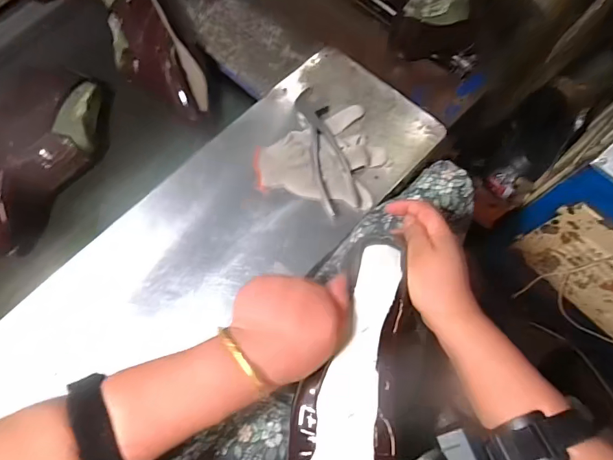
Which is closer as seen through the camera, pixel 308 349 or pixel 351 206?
pixel 308 349

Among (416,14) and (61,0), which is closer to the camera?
(416,14)

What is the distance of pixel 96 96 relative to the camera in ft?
1.953

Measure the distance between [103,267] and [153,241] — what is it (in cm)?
6.8

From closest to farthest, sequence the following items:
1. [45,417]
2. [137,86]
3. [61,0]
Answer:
[45,417] → [137,86] → [61,0]

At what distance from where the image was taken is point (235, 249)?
0.504m

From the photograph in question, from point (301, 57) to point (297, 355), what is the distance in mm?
454

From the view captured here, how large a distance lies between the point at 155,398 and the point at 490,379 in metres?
0.255

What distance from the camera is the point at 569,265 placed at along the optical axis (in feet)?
2.790

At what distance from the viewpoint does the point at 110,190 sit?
58.5 cm

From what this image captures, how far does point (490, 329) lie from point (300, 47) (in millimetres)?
473

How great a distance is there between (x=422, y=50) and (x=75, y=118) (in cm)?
61.4

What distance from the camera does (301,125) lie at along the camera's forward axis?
21.75 inches

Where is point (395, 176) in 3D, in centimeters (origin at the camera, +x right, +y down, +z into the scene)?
(11.4, -6.8, 51.7)

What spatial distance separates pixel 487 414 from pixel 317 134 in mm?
372

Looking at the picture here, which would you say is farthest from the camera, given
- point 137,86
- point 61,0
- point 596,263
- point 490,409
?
point 596,263

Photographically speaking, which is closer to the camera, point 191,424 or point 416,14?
point 191,424

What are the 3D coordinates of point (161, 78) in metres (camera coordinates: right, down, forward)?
(-0.198, -0.207, 0.550)

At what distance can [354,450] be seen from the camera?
32.4cm

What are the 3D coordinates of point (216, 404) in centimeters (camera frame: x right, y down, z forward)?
(-6.5, 12.6, 29.3)

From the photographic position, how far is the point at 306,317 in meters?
0.325

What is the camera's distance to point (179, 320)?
48.7 centimetres

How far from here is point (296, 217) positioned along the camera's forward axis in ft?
1.702
